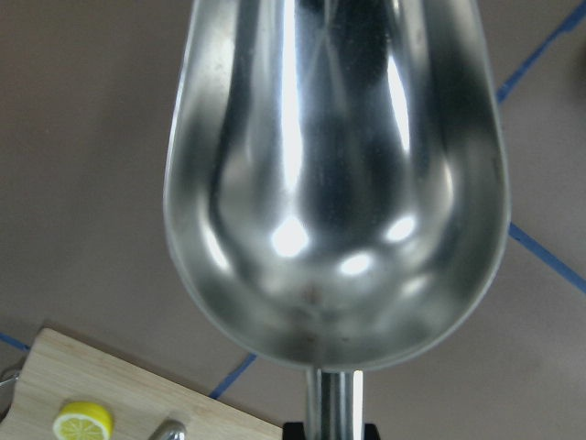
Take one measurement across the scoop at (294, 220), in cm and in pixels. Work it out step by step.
Physical size ≈ 12.6 cm
Edge pixels: (165, 220), (508, 220)
Size in the image = 508 - 165 = 343 px
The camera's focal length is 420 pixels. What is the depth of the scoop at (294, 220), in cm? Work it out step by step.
Depth = focal length · physical size / size in the image = 420 · 12.6 / 343 = 15.4 cm
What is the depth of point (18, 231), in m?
0.382
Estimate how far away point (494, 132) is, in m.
0.171
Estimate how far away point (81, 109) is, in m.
0.333
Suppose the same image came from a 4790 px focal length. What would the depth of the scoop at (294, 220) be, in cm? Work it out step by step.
Depth = focal length · physical size / size in the image = 4790 · 12.6 / 343 = 176.0 cm
